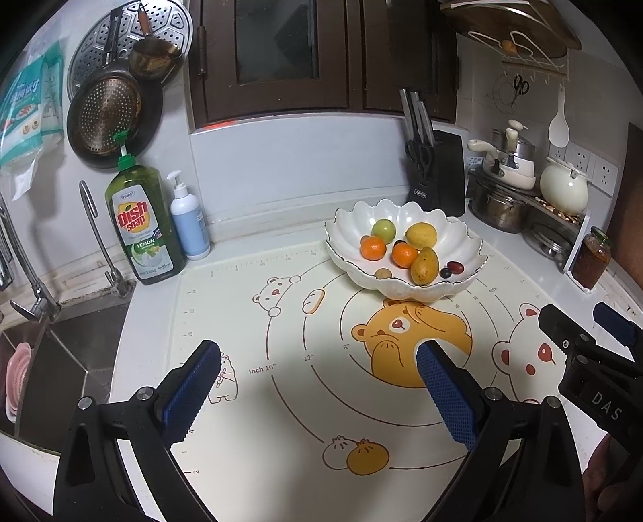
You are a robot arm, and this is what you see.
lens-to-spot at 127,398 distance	227 mm
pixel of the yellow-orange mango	424,265
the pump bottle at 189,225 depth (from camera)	425 mm
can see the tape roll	no
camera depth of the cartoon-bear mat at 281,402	248 mm
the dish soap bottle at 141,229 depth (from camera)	350 mm
